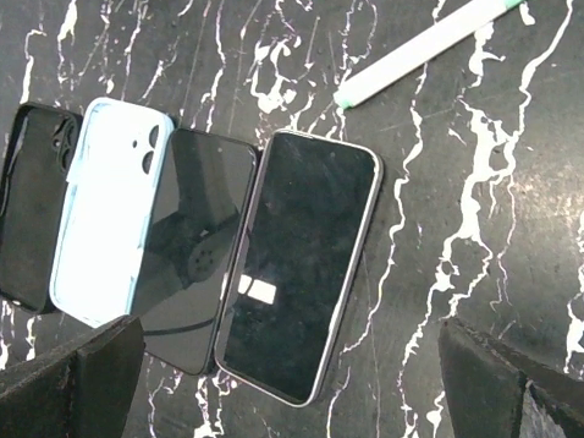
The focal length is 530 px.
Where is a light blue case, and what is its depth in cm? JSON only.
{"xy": [126, 131], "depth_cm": 35.6}
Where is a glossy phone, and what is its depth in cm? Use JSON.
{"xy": [309, 211], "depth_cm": 29.0}
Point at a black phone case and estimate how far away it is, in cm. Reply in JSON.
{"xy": [47, 126], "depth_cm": 39.3}
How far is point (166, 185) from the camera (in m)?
0.336
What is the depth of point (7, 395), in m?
0.087
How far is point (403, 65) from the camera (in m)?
0.269
